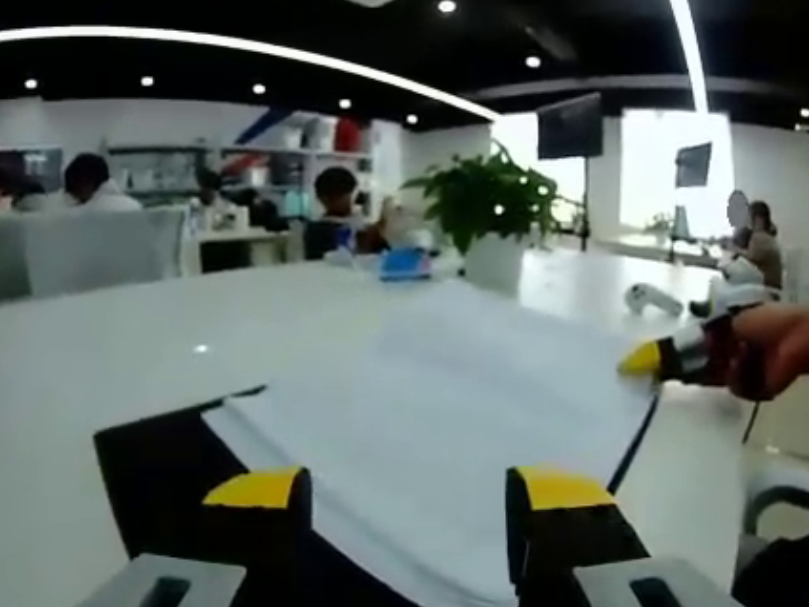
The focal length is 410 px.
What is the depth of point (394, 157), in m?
6.367
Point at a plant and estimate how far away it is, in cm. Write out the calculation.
Position in the image: (479, 197)
Edge pixels: (472, 158), (496, 234)
Span in the image = √((496 − 472)² + (234 − 158)²) = 80 px
Actual span ≈ 17.5 cm
Depth = focal length × actual span / span in the image = 410 × 17.5 / 80 = 89.7 cm
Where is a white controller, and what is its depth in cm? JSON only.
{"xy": [643, 294], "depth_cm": 70.3}
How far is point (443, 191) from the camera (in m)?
0.866
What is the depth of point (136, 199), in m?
3.863
